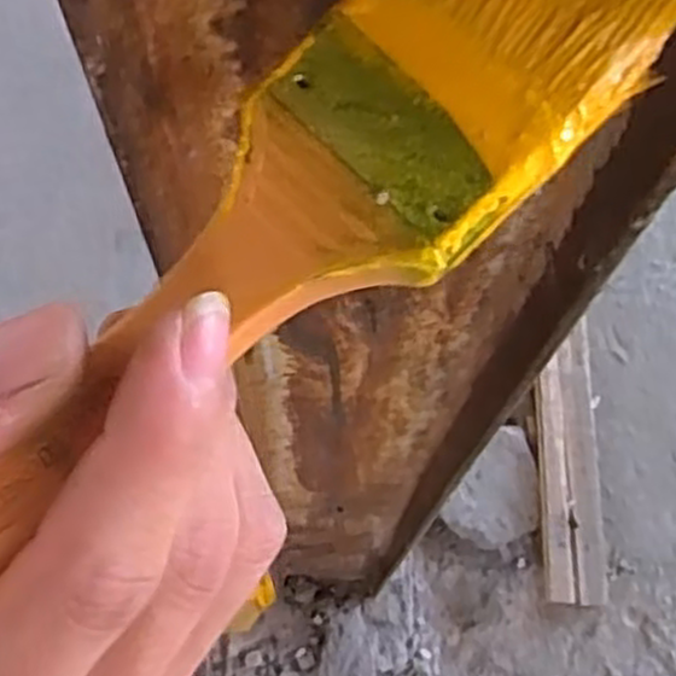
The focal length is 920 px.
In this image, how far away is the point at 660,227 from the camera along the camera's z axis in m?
1.380

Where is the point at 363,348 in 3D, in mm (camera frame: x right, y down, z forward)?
(10, 5, 379)

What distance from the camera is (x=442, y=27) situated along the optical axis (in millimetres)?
162

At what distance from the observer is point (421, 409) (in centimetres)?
46.2

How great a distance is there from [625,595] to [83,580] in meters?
1.152

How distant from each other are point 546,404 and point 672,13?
1.092 meters

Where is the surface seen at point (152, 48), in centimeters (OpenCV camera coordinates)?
(-3.8, -5.9, 19.8)

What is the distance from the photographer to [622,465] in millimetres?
1232

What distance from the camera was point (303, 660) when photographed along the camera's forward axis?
1085 millimetres

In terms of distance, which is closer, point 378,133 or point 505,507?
point 378,133

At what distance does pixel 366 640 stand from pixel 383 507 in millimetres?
466

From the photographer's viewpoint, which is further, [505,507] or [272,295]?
[505,507]

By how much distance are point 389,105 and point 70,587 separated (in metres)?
0.093

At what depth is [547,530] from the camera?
113.9 centimetres

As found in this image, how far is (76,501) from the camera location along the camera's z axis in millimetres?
135

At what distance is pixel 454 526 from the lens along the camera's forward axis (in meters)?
1.159

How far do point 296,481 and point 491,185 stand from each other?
483mm

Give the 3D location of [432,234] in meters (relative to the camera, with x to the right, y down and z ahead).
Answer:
(0.015, -0.016, 0.152)

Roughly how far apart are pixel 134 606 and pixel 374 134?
0.086 m

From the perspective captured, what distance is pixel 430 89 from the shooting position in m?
0.159
